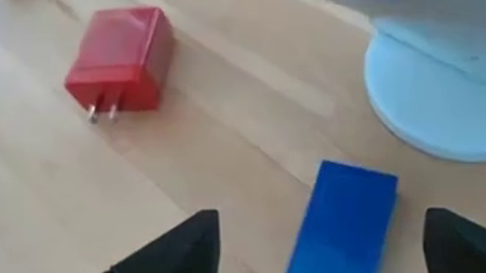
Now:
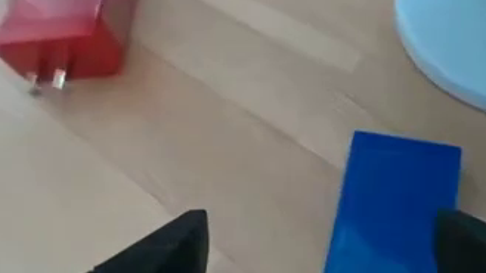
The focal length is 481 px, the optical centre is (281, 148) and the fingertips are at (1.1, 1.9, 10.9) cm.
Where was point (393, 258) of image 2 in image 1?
[343, 252]
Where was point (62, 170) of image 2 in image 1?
[108, 179]
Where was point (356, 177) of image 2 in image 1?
[321, 194]
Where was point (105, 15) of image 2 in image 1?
[148, 65]
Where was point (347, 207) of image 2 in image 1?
[313, 214]
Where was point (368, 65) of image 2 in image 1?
[341, 112]
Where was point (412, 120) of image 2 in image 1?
[369, 155]
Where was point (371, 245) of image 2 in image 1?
[329, 242]
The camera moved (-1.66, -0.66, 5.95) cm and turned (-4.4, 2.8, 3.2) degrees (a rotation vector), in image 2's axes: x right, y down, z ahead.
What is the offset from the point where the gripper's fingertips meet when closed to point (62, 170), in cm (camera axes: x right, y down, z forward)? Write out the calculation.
In image 1: (108, 179)
Lens distortion: small
Corrected for the turn = (108, 179) rotated by (4.4, -2.8, -3.2) degrees = (83, 153)
Parallax in x = 83 - 62 = 21 px
Pixels from centre = 83 - 281 = -198 px
Depth = (focal length * move right - pixels from centre * move ahead) / parallax = (481 * (-1.66) - (-198) * 5.95) / 21 = (-798.46 - (-1178.1)) / 21 = 379.64 / 21 = 18.1 cm
Right of the camera = (x - centre x) * depth / focal length = (62 - 281) * 18.1 / 481 = -8.2 cm
Down from the camera = (y - centre y) * depth / focal length = (170 - 148) * 18.1 / 481 = 0.8 cm
Offset = (right, down, depth) - fingertips = (-8.2, 0.8, 18.1) - (1.1, 1.9, 10.9) = (-9.3, -1.1, 7.2) cm
Between the fingers? no
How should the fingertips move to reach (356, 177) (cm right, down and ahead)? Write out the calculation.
In image 1: (321, 194)
Lens distortion: small
Corrected for the turn = (321, 194) rotated by (4.4, -2.8, -3.2) degrees = (299, 155)
Parallax in x = 299 - 356 = -57 px
Pixels from centre = 299 - 281 = 18 px
Depth = (focal length * move right - pixels from centre * move ahead) / parallax = (481 * (-1.66) - 18 * 5.95) / (-57) = (-798.46 - 107.1) / (-57) = -905.56 / (-57) = 15.9 cm
Right of the camera = (x - centre x) * depth / focal length = (356 - 281) * 15.9 / 481 = 2.5 cm
Down from the camera = (y - centre y) * depth / focal length = (177 - 148) * 15.9 / 481 = 1.0 cm
Offset = (right, down, depth) - fingertips = (2.5, 1.0, 15.9) - (1.1, 1.9, 10.9) = (1.4, -0.9, 5.0) cm
Between the fingers? no
